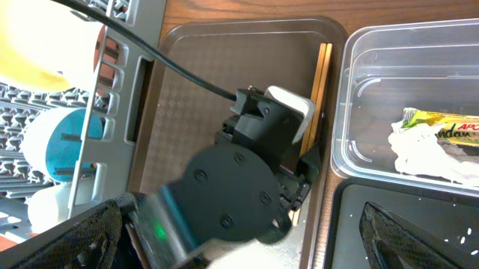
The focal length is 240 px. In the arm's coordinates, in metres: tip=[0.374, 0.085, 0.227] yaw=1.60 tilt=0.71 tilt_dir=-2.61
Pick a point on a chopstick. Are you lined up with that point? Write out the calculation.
Chopstick: at (318, 90)
Where the gripper would land, going straight down: (296, 196)
Offset right in the image ≈ 0.020 m
Offset up in the image ≈ 0.128 m
Image right, in the arm's axes = (cos(yaw), sin(yaw)) = (cos(1.60), sin(1.60)) = (-0.029, 1.000)
Image up, in the arm's axes = (-sin(yaw), cos(yaw)) = (-1.000, -0.029)
Move = offset right × image right + offset up × image up = 0.020 × (-0.029, 1.000) + 0.128 × (-1.000, -0.029) = (-0.129, 0.016) m
Goal = tip + move = (0.374, 0.085) + (-0.129, 0.016) = (0.245, 0.101) m
Distance to move = √((-0.129)² + 0.016²) = 0.130 m
Lined up (within 0.02 m)? 0.130 ≥ 0.02, so no
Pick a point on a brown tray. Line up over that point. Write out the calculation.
Brown tray: at (258, 53)
Where the gripper would land, going straight down: (296, 196)
Offset right in the image ≈ -0.061 m
Offset up in the image ≈ 0.198 m
Image right, in the arm's axes = (cos(yaw), sin(yaw)) = (cos(1.60), sin(1.60)) = (-0.029, 1.000)
Image up, in the arm's axes = (-sin(yaw), cos(yaw)) = (-1.000, -0.029)
Move = offset right × image right + offset up × image up = -0.061 × (-0.029, 1.000) + 0.198 × (-1.000, -0.029) = (-0.196, -0.067) m
Goal = tip + move = (0.374, 0.085) + (-0.196, -0.067) = (0.178, 0.018) m
Distance to move = √((-0.196)² + (-0.067)²) = 0.207 m
Already lined up (within 0.02 m)? 0.207 ≥ 0.02, so no
